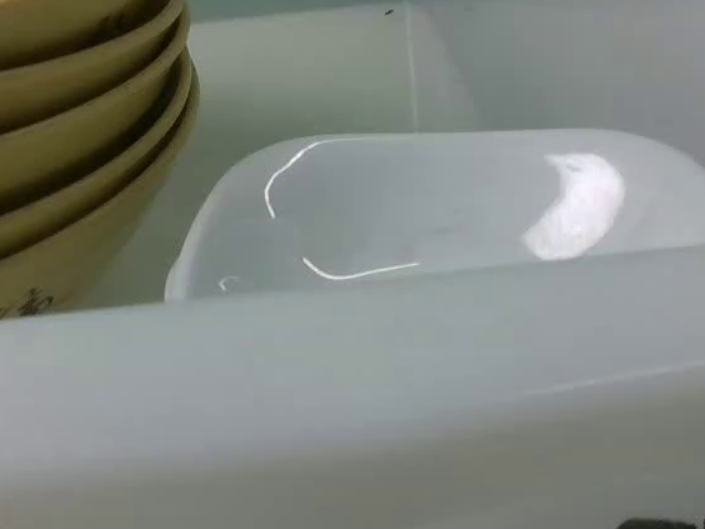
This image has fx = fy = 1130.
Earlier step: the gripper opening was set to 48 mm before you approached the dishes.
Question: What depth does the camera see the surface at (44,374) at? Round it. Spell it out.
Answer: twelve centimetres

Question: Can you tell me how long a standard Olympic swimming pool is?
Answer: 50 metres

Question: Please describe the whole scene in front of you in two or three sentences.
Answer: A stack of yellowish-tan bowls stands at the left, next to a shiny white container with rounded corners. A broad, pale, blurry edge runs across the foreground, and the surfaces behind are pale grey-green.

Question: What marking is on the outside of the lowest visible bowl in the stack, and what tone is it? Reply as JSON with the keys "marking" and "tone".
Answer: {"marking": "small sketchy lines", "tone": "dark"}

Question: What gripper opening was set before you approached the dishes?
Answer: The gripper opening was set to 48 mm.

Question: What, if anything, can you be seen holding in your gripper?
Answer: Nothing that can be seen

